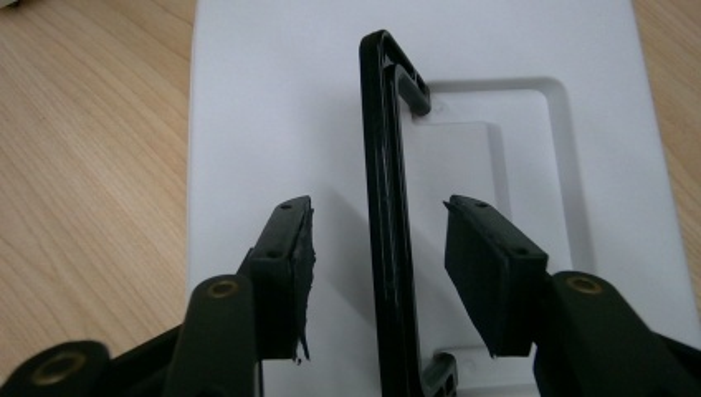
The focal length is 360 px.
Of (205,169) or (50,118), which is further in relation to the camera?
(50,118)

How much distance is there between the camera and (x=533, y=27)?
14.5 cm

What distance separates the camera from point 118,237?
15.2cm

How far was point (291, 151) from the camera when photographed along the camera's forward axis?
140 mm

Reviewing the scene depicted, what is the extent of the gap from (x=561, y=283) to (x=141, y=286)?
0.152 m

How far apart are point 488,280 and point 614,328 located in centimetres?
2.3

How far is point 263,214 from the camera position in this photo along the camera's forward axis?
0.124m

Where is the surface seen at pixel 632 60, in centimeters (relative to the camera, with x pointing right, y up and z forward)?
(11.3, 5.5, 14.2)

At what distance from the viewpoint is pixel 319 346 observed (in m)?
0.122

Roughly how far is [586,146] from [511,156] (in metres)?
0.028

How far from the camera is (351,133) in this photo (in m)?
0.141

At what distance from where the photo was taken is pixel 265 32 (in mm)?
148

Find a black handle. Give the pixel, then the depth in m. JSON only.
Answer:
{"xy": [389, 205], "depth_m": 0.082}

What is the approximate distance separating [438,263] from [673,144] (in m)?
0.128

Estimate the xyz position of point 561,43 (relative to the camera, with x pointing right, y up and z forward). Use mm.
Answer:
(85, 62, 144)

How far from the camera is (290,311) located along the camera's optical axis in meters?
0.071

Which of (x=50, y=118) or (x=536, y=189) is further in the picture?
(x=50, y=118)
